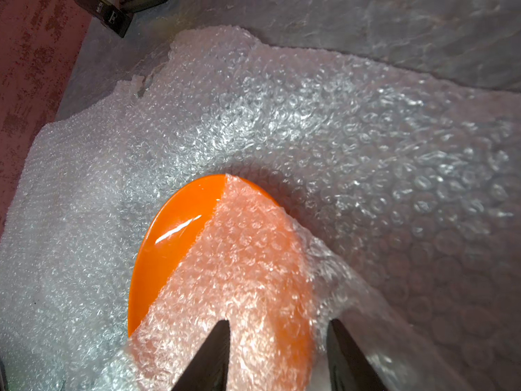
Expressed in the hand's own frame, the displacement to the spread-out bubble wrap seen at 443,187 is 3.1 inches right, 1.8 inches up and 1.5 inches forward.
The horizontal offset in the image from the tool tip to the orange plate seen at 184,214 is 2.7 inches left.
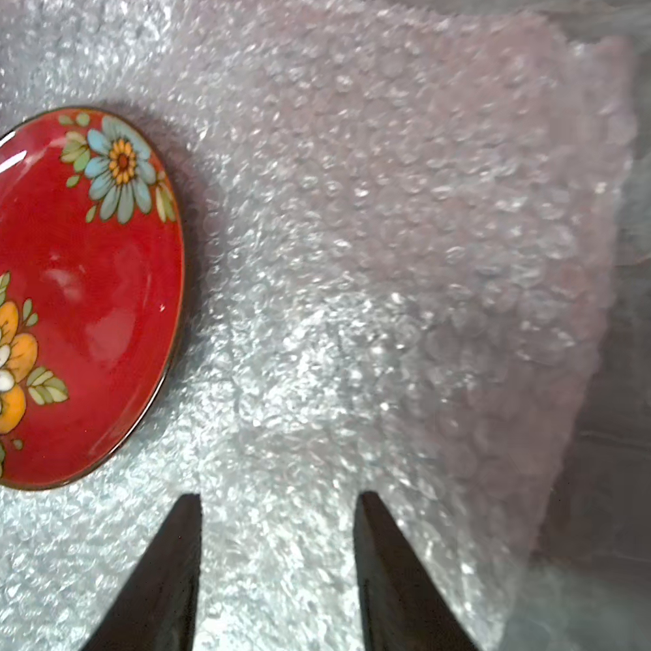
Expressed in the hand's own frame, the displacement to the spread-out bubble wrap seen at 398,154 is 1.8 inches right, 2.0 inches up and 4.1 inches forward.
The horizontal offset in the image from the tool tip to the red flowered plate seen at 54,268 is 4.3 inches left.
